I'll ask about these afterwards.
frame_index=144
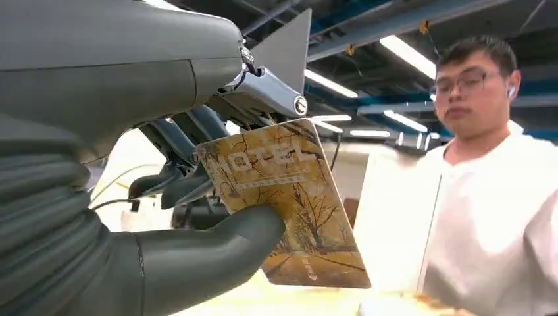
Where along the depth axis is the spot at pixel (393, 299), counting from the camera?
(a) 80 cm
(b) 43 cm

(b) 43 cm

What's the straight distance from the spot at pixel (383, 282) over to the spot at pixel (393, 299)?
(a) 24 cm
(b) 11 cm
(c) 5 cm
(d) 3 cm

(d) 3 cm

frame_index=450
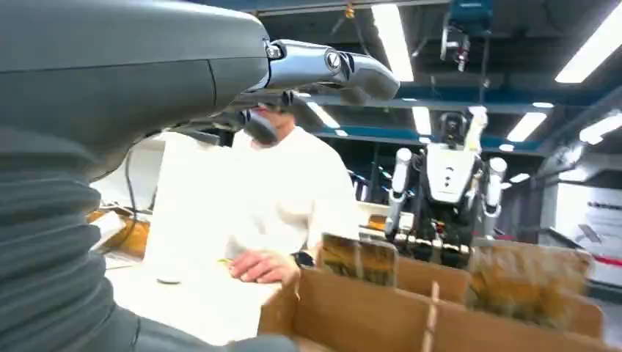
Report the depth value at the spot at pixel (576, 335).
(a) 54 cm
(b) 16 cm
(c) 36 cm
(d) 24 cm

(b) 16 cm

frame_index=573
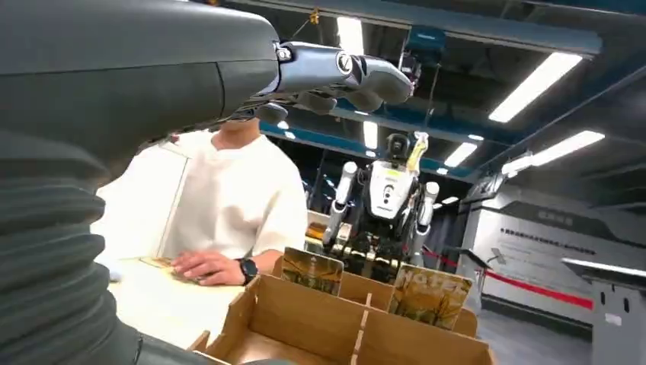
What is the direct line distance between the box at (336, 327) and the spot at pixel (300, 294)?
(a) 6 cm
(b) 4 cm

(b) 4 cm

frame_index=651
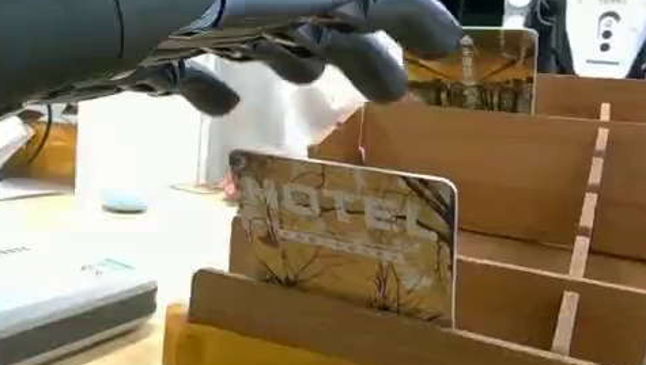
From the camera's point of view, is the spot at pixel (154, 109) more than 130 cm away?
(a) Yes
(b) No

(b) No

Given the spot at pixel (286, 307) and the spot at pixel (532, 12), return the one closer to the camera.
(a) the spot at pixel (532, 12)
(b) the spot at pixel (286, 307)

(b) the spot at pixel (286, 307)

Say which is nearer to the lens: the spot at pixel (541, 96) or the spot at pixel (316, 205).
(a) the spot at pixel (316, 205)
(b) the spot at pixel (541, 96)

(a) the spot at pixel (316, 205)

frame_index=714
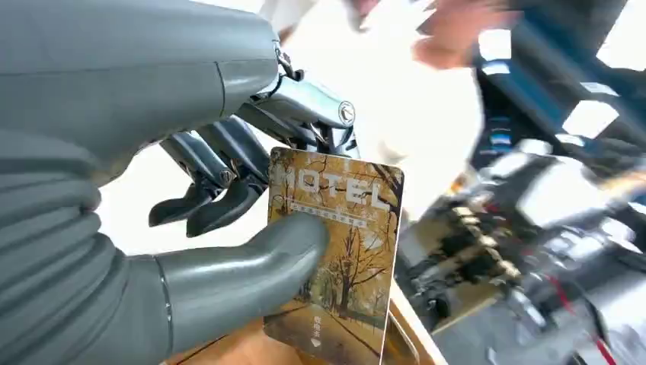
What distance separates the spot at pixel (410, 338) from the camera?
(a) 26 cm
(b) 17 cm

(b) 17 cm

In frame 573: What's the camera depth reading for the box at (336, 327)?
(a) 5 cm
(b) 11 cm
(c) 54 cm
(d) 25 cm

(d) 25 cm

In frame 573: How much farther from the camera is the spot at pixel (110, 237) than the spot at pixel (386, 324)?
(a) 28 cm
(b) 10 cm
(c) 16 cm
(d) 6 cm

(a) 28 cm

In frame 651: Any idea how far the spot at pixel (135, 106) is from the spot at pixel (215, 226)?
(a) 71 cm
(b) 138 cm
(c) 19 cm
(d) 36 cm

(c) 19 cm

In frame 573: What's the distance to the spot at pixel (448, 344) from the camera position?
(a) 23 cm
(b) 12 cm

(a) 23 cm

